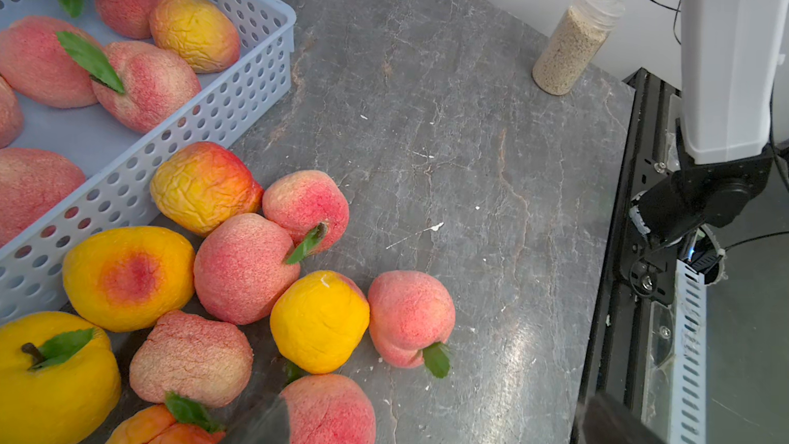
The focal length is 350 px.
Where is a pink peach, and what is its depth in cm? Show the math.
Pixel: (413, 314)
Edge pixels: (370, 319), (454, 319)
Size in the image = 454 - 370 = 84 px
Physical size ≈ 6.3 cm
Depth = focal length · physical size / size in the image = 350 · 6.3 / 84 = 26.2 cm
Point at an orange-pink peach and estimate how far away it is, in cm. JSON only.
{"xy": [192, 359], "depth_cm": 21.3}
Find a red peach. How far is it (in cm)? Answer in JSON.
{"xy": [244, 275], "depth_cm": 23.3}
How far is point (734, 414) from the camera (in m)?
0.360
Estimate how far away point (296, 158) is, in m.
0.359
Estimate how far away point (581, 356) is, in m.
0.345
